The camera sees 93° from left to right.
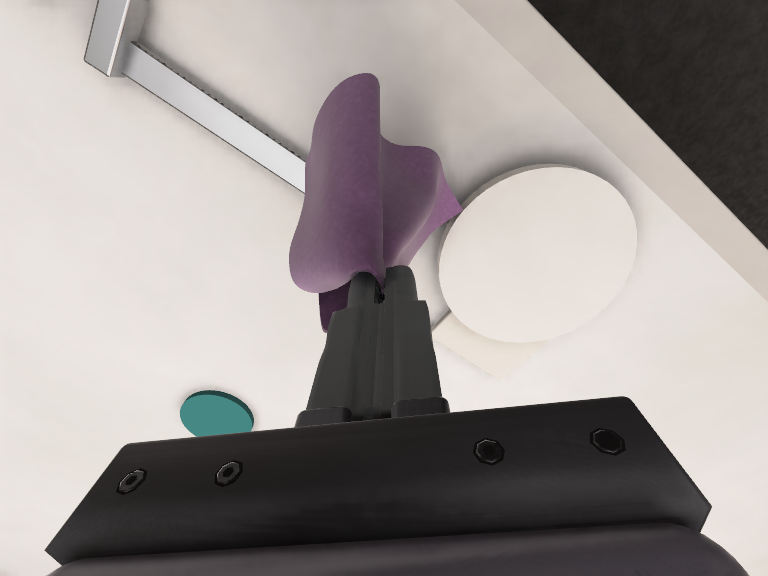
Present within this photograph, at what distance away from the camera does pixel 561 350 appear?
37.4 cm

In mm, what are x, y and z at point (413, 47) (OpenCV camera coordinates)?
(20, -166, 251)

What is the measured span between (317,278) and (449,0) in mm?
212

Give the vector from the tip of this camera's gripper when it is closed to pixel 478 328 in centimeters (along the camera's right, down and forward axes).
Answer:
(8.6, 3.4, 18.3)

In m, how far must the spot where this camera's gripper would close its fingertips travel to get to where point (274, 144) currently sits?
0.186

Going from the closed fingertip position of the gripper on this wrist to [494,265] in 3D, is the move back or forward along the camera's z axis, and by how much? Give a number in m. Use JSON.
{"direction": "forward", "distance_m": 0.152}

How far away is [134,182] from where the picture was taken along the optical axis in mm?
301

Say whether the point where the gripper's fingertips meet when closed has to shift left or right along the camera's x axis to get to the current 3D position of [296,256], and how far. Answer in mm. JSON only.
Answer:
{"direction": "left", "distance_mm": 44}

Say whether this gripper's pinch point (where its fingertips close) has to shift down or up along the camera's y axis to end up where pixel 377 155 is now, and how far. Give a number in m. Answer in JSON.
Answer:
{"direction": "up", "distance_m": 0.061}

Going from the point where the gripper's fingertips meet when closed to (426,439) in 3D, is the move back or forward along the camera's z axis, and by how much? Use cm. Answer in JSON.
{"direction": "back", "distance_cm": 9.3}

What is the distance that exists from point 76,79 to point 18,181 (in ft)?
0.358

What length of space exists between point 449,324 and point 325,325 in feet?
0.648

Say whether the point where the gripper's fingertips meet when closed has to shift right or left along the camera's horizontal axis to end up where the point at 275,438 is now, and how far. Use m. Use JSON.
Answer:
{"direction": "left", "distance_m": 0.021}

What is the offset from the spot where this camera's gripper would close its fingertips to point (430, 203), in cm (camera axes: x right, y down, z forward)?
(2.6, -5.2, 5.6)

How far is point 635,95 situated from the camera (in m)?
0.906

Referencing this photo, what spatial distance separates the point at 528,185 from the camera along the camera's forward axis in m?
0.273

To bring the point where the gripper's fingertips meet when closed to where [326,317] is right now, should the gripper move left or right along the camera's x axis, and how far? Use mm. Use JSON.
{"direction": "left", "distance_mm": 30}

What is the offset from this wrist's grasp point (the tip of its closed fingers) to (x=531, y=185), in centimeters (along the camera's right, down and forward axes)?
(10.9, -8.1, 12.0)

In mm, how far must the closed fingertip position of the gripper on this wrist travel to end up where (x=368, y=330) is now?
45

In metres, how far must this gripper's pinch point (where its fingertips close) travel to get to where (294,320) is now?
0.232
